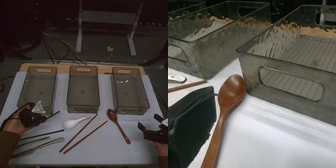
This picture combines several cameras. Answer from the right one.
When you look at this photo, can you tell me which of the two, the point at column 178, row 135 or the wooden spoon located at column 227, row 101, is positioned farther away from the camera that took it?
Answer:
wooden spoon located at column 227, row 101
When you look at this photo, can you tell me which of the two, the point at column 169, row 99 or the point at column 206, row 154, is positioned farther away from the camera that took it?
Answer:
point at column 169, row 99
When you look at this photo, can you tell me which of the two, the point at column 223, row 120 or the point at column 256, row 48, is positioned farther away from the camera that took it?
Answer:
point at column 256, row 48
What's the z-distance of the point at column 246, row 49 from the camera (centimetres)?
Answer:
22.0
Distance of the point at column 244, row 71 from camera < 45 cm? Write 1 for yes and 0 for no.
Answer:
1
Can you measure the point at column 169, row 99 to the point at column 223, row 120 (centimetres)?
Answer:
12.0
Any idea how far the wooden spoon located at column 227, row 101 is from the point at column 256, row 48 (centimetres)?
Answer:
9.2
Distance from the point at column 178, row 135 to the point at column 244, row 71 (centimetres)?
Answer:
15.6
